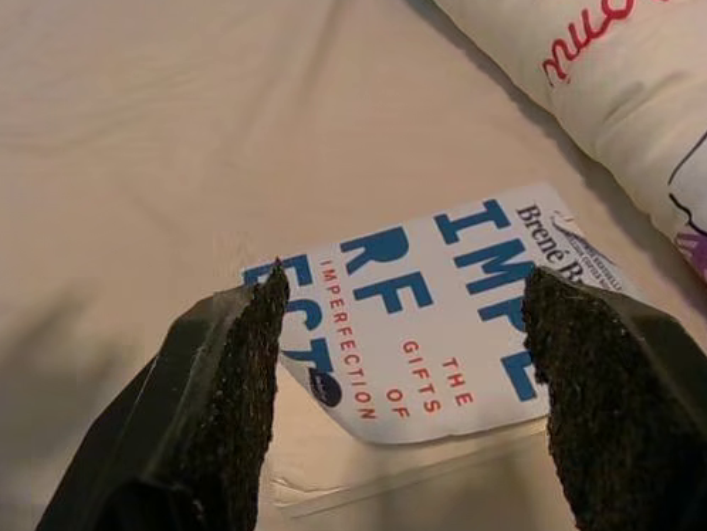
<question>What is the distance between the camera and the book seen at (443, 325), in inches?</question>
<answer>12.5 in</answer>
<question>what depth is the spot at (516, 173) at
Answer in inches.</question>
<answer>14.5 in</answer>
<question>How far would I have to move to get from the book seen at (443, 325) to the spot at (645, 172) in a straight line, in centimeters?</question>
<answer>13.0 cm</answer>
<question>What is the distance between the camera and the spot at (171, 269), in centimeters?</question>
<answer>37.1 cm</answer>
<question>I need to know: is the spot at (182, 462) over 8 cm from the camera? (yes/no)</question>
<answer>no</answer>
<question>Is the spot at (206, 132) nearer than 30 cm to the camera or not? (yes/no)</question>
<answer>no</answer>
